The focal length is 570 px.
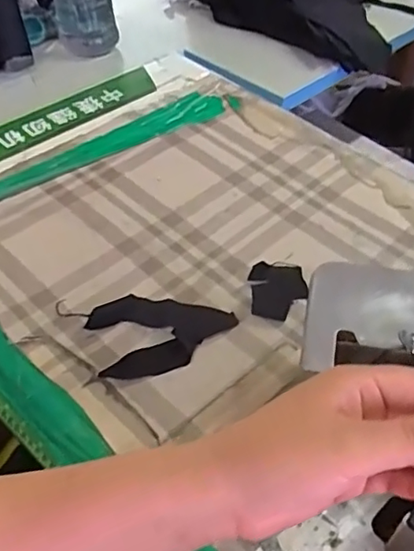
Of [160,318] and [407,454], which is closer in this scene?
[407,454]

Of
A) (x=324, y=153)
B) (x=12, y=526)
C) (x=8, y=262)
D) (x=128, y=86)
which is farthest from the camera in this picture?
(x=128, y=86)

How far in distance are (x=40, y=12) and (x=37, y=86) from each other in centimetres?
16.0

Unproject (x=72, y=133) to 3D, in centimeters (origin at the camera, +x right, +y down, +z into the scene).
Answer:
(-17.1, -18.0, 77.7)

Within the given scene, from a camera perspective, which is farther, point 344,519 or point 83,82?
point 83,82

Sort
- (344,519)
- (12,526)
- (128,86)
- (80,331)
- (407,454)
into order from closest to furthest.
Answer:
(407,454) < (12,526) < (344,519) < (80,331) < (128,86)

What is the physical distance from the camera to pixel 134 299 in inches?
22.05

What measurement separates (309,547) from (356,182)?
1.451 feet

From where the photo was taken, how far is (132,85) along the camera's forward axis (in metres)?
0.859

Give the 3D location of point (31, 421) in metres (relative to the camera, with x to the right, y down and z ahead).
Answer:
(-0.149, 0.125, 0.492)

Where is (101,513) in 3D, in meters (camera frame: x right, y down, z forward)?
(-0.049, 0.110, 0.261)

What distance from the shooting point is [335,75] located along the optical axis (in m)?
0.925

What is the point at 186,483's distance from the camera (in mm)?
253

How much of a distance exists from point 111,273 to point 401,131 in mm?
1107

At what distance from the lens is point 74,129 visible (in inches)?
30.86

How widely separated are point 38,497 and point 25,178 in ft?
1.617

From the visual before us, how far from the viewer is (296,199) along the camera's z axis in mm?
671

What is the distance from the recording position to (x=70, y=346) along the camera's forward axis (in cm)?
52.9

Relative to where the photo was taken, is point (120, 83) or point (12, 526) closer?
point (12, 526)

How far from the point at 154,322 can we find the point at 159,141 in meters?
0.305

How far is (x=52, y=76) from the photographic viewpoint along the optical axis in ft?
2.935

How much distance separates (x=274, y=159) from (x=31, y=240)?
304 mm

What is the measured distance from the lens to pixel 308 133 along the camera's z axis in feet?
2.552
